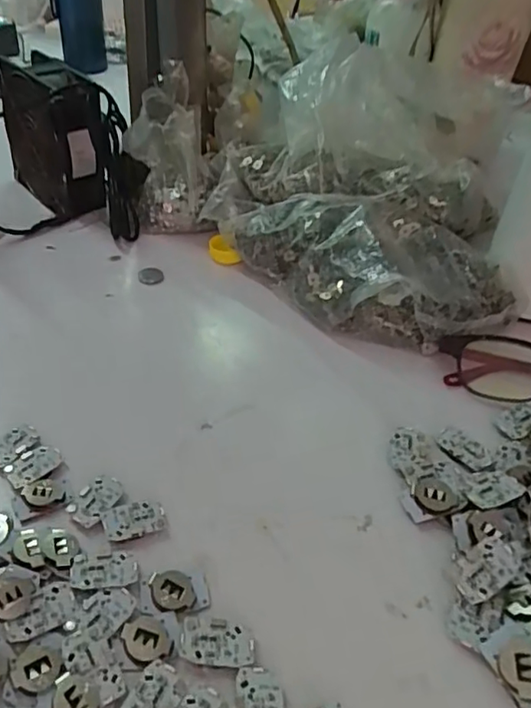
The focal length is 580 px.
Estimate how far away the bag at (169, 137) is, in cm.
47.3
